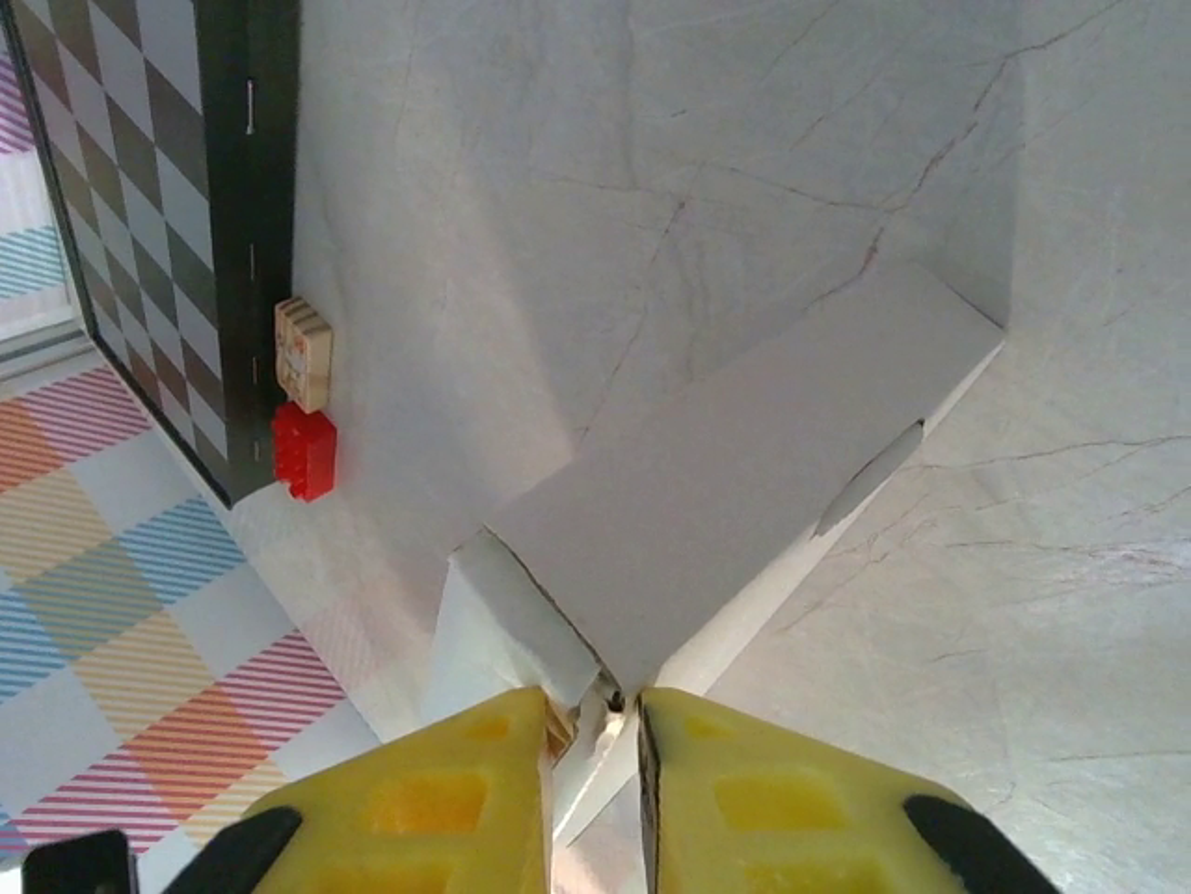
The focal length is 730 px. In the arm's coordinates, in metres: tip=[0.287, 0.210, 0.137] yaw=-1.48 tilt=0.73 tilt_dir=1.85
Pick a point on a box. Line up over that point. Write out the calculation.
Box: pixel (745, 468)
Spot straight below the gripper: (598, 725)
Offset right in the image ~ -0.006 m (measured in the arm's xy plane; from this camera angle, the point appears right of the landing spot)
Offset up in the image ~ 0.017 m
Image right, in the arm's axes = (cos(yaw), sin(yaw)) = (cos(-1.48), sin(-1.48)) = (0.091, -0.996)
Image up, in the arm's axes = (-sin(yaw), cos(yaw)) = (0.996, 0.091)
Move = offset right * image right + offset up * image up = -0.006 * (0.091, -0.996) + 0.017 * (0.996, 0.091) = (0.016, 0.008) m
Goal = tip + move = (0.287, 0.210) + (0.016, 0.008) = (0.303, 0.218) m
Distance to move = sqrt(0.016**2 + 0.008**2) = 0.018 m
Already lined up (within 0.02 m)? 0.018 < 0.02, so yes
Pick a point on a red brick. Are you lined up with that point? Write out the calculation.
Red brick: pixel (302, 453)
Spot straight below the gripper: (598, 725)
Offset right in the image ~ -0.318 m
Offset up in the image ~ -0.150 m (measured in the arm's xy plane; from this camera angle, the point appears above the landing spot)
Image right, in the arm's axes = (cos(yaw), sin(yaw)) = (cos(-1.48), sin(-1.48)) = (0.091, -0.996)
Image up, in the arm's axes = (-sin(yaw), cos(yaw)) = (0.996, 0.091)
Move = offset right * image right + offset up * image up = -0.318 * (0.091, -0.996) + (-0.150) * (0.996, 0.091) = (-0.178, 0.303) m
Goal = tip + move = (0.287, 0.210) + (-0.178, 0.303) = (0.109, 0.513) m
Distance to move = sqrt((-0.178)**2 + 0.303**2) = 0.351 m
Lined up (within 0.02 m)? 0.351 >= 0.02, so no
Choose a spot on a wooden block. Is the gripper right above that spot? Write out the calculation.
Wooden block: pixel (302, 356)
Spot straight below the gripper: (598, 725)
Offset right in the image ~ -0.297 m
Offset up in the image ~ -0.083 m (measured in the arm's xy plane; from this camera angle, the point appears above the landing spot)
Image right, in the arm's axes = (cos(yaw), sin(yaw)) = (cos(-1.48), sin(-1.48)) = (0.091, -0.996)
Image up, in the arm's axes = (-sin(yaw), cos(yaw)) = (0.996, 0.091)
Move = offset right * image right + offset up * image up = -0.297 * (0.091, -0.996) + (-0.083) * (0.996, 0.091) = (-0.110, 0.288) m
Goal = tip + move = (0.287, 0.210) + (-0.110, 0.288) = (0.177, 0.498) m
Distance to move = sqrt((-0.110)**2 + 0.288**2) = 0.308 m
Lined up (within 0.02 m)? 0.308 >= 0.02, so no
